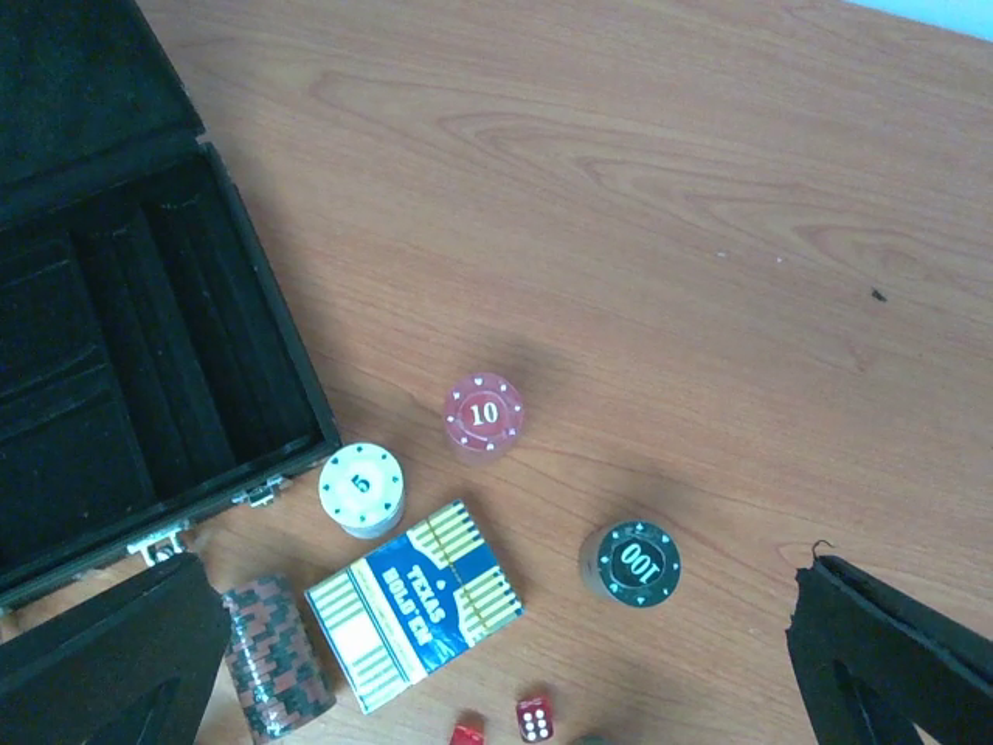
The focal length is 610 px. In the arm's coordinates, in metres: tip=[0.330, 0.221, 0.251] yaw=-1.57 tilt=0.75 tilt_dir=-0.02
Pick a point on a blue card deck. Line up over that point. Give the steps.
Blue card deck: pixel (415, 602)
Spot straight below the gripper: (497, 567)
Error right in the image: about -0.041 m
Error up in the image: about -0.017 m
Image right, in the arm's axes = (cos(yaw), sin(yaw)) = (cos(-1.57), sin(-1.57)) = (0.001, -1.000)
Image up, in the arm's axes = (-sin(yaw), cos(yaw)) = (1.000, 0.001)
Move = error right * image right + error up * image up = -0.041 * (0.001, -1.000) + (-0.017) * (1.000, 0.001) = (-0.017, 0.041) m
New position = tip + move = (0.330, 0.221) + (-0.017, 0.041) = (0.313, 0.262) m
Length of the move = sqrt((-0.017)^2 + 0.041^2) = 0.044 m
Lined up before the move (within 0.02 m)? 0.044 >= 0.02, so no
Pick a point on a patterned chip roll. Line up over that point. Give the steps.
Patterned chip roll: pixel (281, 652)
Spot straight below the gripper: (497, 567)
Error right in the image: about -0.100 m
Error up in the image: about -0.039 m
Image right, in the arm's axes = (cos(yaw), sin(yaw)) = (cos(-1.57), sin(-1.57)) = (0.001, -1.000)
Image up, in the arm's axes = (-sin(yaw), cos(yaw)) = (1.000, 0.001)
Move = error right * image right + error up * image up = -0.100 * (0.001, -1.000) + (-0.039) * (1.000, 0.001) = (-0.039, 0.100) m
New position = tip + move = (0.330, 0.221) + (-0.039, 0.100) = (0.291, 0.321) m
Length of the move = sqrt((-0.039)^2 + 0.100^2) = 0.107 m
Lined up before the move (within 0.02 m)? 0.107 >= 0.02, so no
